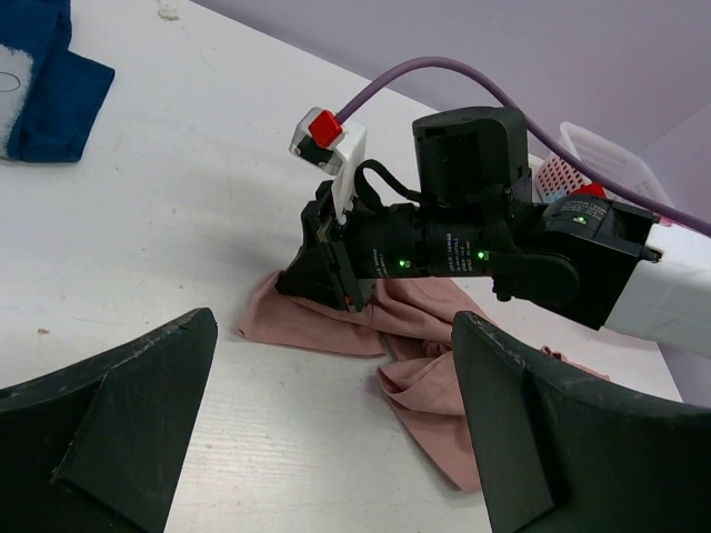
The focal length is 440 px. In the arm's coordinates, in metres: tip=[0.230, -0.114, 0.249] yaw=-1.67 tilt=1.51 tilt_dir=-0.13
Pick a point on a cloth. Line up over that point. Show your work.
Cloth: at (52, 89)
Going straight down, the gripper lands at: (183, 454)
Error right in the picture: about -0.194 m
Error up in the picture: about 0.301 m
Picture right, in the arm's axes = (cos(yaw), sin(yaw)) = (cos(-1.67), sin(-1.67)) = (-0.099, -0.995)
Picture up, in the arm's axes = (-sin(yaw), cos(yaw)) = (0.995, -0.099)
Move = error right * picture right + error up * picture up = -0.194 * (-0.099, -0.995) + 0.301 * (0.995, -0.099) = (0.319, 0.163) m
Goal = tip + move = (0.230, -0.114) + (0.319, 0.163) = (0.549, 0.049) m
Distance to move = sqrt(0.319^2 + 0.163^2) = 0.358 m
Lined up before moving (within 0.02 m)? 0.358 >= 0.02, so no
